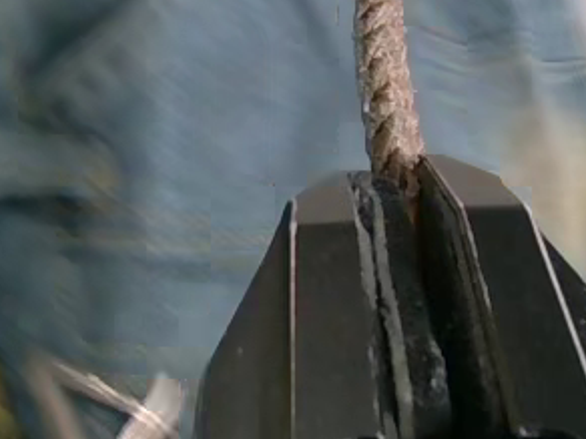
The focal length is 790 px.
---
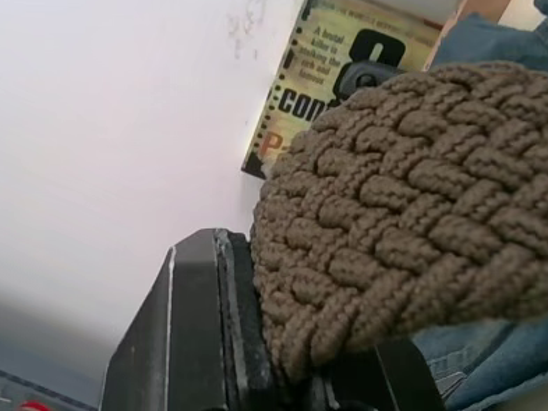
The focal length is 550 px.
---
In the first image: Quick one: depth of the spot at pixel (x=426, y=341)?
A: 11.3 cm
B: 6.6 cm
B
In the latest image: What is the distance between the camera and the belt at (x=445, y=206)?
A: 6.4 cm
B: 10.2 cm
A
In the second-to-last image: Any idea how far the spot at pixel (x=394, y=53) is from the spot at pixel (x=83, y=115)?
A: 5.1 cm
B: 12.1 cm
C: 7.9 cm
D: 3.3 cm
B
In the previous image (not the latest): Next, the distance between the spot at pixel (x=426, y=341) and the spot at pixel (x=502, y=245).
1.1 cm
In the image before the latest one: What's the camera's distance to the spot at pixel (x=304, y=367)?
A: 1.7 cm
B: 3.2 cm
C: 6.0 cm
C
